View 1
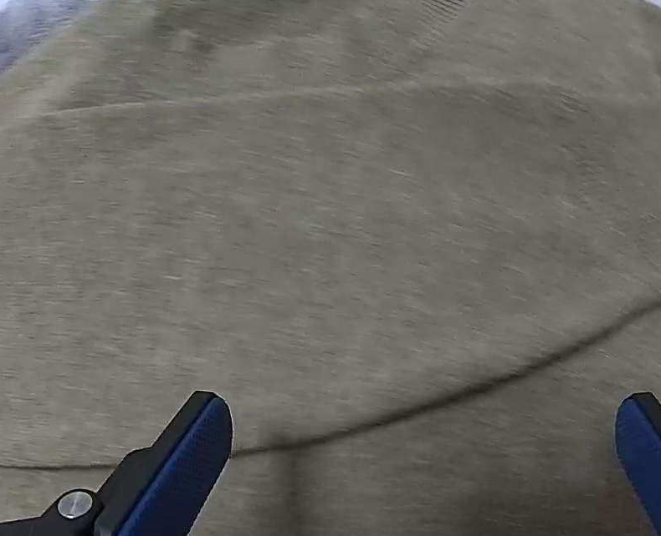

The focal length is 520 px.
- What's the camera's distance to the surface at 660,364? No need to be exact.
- 15 centimetres.
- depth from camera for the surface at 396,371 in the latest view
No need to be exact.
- 16 centimetres.
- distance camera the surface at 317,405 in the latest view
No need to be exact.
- 16 centimetres.
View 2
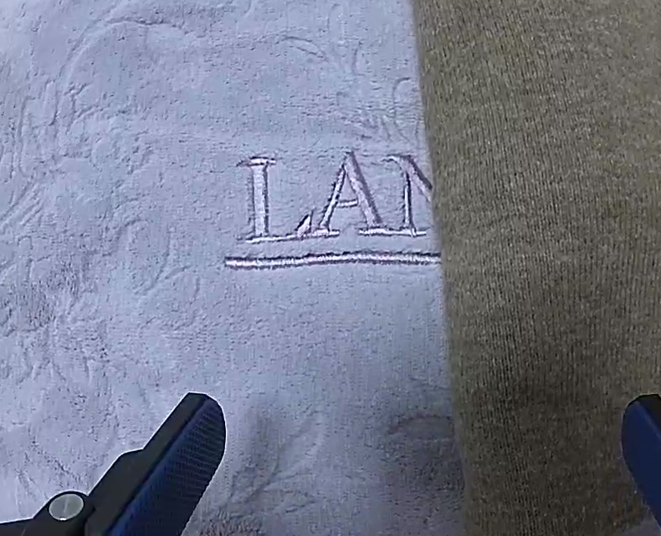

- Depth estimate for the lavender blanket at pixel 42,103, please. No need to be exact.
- 16 centimetres.
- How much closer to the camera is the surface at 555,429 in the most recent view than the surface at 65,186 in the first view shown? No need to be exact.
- 7 centimetres.
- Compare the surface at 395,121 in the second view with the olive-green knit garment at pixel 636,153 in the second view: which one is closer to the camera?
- The olive-green knit garment at pixel 636,153 in the second view.
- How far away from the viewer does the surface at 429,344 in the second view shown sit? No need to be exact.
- 15 centimetres.
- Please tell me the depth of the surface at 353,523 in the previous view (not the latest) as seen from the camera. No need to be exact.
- 14 centimetres.
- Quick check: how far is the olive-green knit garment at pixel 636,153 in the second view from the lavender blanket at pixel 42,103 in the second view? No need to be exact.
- 19 centimetres.
